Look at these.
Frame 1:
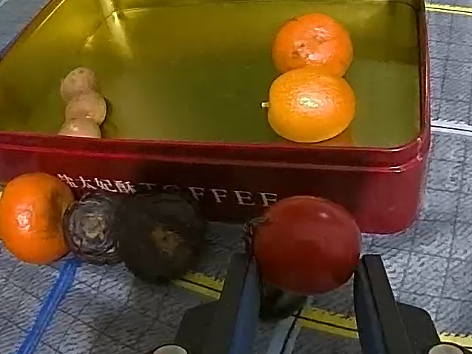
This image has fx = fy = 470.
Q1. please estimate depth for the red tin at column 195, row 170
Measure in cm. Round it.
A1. The red tin at column 195, row 170 sits 17 centimetres from the camera.

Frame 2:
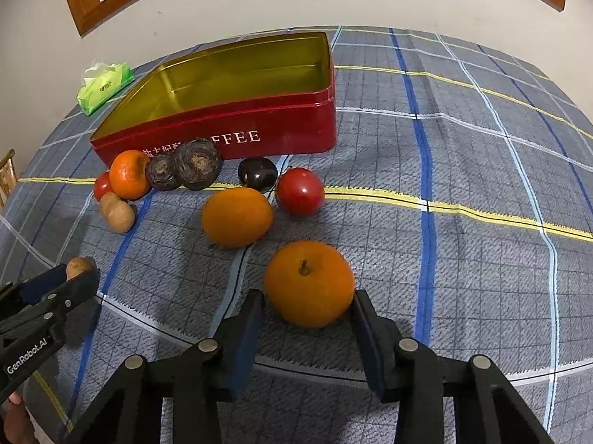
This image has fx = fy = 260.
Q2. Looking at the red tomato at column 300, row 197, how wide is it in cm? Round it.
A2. Side to side, the width of the red tomato at column 300, row 197 is about 3 centimetres.

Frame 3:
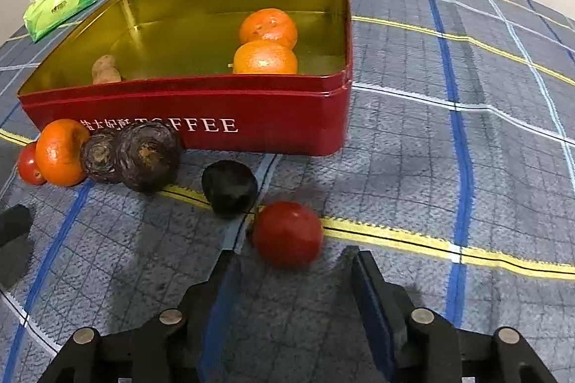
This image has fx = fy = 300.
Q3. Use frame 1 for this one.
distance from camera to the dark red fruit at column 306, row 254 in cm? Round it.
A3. Relative to the camera, the dark red fruit at column 306, row 254 sits at a depth of 11 centimetres.

